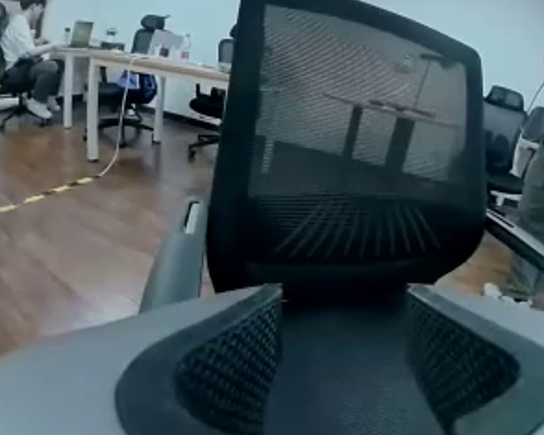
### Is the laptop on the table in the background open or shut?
Open

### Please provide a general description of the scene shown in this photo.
The photo shows an indoor room resembling an office, with a brown wooden-looking floor and pale walls. A dark mesh office chair fills much of the view, and parts of the gripper are visible along the bottom edge. In the background, a person sits near a table, and further office chairs stand around the room.

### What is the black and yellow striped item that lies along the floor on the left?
It appears to be a strip of hazard-striped tape or a cable cover.

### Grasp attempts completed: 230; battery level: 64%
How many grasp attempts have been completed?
A total of 230 grasp attempts have been completed.

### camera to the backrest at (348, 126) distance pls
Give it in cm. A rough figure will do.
38 cm

